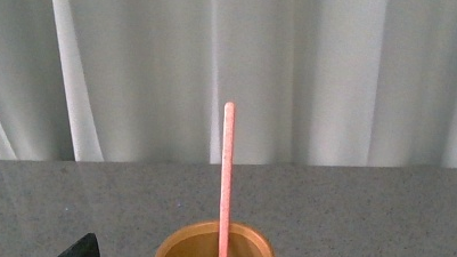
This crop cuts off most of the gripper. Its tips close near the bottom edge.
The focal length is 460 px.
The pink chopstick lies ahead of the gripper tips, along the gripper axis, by 0.212 meters.
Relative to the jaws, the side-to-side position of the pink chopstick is 0.017 meters left.
